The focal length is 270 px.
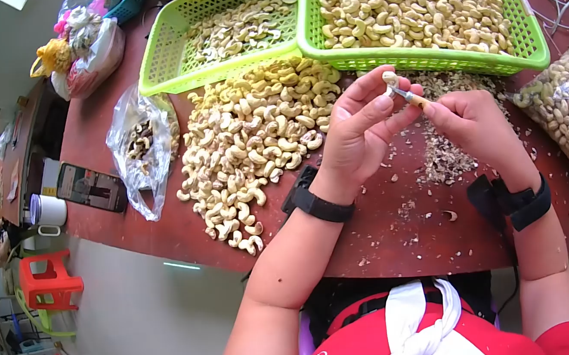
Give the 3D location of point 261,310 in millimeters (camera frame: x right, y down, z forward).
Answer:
(-28, 158, 286)

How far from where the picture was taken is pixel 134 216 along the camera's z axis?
48.2 cm

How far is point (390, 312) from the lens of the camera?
0.795 feet

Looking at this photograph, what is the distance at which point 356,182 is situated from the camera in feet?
0.904

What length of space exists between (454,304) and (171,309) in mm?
1148

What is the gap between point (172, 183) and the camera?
1.483 feet

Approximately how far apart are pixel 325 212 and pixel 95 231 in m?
0.584

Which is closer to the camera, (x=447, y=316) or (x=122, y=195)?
(x=447, y=316)

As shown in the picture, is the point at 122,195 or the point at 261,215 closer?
the point at 261,215

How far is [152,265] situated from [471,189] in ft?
4.090

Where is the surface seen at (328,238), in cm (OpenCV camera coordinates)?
(5.1, 7.0, 29.9)

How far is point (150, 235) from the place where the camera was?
1.516ft

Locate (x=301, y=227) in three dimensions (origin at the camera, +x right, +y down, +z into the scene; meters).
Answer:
(0.018, 0.055, 0.289)

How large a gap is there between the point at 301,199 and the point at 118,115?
360 mm

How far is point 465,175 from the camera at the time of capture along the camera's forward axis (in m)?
0.291

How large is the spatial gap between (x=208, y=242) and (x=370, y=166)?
10.98 inches

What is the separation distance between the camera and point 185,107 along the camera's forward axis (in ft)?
1.529

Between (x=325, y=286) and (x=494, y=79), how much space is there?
0.438 meters

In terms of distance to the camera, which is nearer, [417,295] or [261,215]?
[417,295]

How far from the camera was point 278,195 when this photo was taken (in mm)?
378

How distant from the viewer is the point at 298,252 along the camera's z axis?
11.35 inches

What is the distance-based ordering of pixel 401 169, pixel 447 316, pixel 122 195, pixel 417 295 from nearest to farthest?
pixel 447 316 → pixel 417 295 → pixel 401 169 → pixel 122 195

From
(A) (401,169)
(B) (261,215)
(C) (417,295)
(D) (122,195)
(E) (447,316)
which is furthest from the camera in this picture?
(D) (122,195)
